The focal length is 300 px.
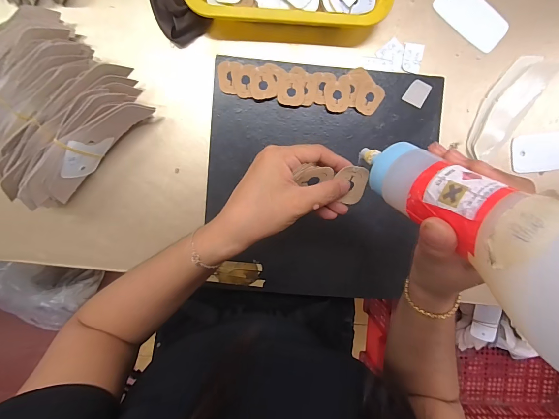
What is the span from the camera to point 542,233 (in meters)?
0.13

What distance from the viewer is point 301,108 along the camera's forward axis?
1.266 ft

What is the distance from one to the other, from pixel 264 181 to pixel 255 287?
0.703 feet

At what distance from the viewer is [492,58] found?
1.325 feet

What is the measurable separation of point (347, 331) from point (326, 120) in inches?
13.50

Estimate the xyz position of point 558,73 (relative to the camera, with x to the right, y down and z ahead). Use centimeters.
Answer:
(37.6, -18.4, 39.9)

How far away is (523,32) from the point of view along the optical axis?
1.325ft

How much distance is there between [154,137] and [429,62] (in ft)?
1.27

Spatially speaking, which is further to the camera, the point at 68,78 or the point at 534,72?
the point at 534,72

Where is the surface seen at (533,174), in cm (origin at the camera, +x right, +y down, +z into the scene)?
(36.2, -5.0, 42.1)

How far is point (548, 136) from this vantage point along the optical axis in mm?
411

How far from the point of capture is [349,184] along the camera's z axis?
26.8 centimetres

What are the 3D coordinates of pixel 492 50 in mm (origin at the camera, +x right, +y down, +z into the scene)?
(291, -217, 404)

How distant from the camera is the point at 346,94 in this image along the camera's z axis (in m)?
0.38

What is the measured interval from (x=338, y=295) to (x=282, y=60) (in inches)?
12.87

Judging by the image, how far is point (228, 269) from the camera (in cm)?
40.1

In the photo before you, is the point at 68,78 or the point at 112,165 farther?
the point at 112,165

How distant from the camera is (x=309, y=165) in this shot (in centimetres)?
25.1

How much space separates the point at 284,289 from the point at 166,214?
195 mm

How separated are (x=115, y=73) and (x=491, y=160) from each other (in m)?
0.51

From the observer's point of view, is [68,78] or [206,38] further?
[206,38]
